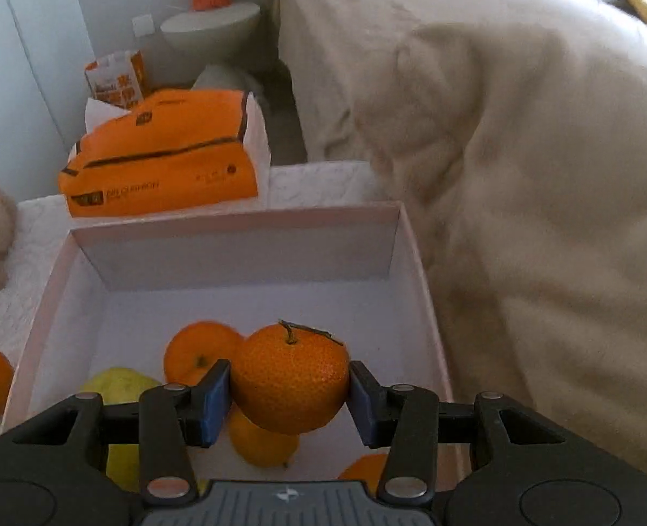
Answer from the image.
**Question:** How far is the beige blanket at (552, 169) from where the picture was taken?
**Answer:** 16.2 centimetres.

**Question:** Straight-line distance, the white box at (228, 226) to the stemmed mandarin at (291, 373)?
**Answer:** About 12.2 centimetres apart.

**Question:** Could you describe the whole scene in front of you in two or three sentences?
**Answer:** My dark gripper is holding an orange citrus fruit with a bit of green stem above an open, shallow white box with more fruit in it. Behind the box is an orange packet on a white textured surface, with a smaller orange and white packet further back. A soft beige blanket fills the right side of the view.

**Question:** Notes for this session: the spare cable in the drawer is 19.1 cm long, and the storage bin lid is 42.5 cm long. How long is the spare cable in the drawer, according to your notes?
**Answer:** The spare cable is 19.1 cm long.

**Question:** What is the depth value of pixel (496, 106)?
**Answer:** Roughly 18.5 centimetres.

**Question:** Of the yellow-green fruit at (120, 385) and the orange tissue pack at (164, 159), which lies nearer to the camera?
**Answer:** The yellow-green fruit, by the look of it.

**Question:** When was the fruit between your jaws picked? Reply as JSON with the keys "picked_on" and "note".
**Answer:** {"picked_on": null, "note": "I can't tell from a photo when the fruit was picked."}

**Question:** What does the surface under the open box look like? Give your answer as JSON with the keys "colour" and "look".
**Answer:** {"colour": "white", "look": "textured, like a quilted or patterned cloth"}

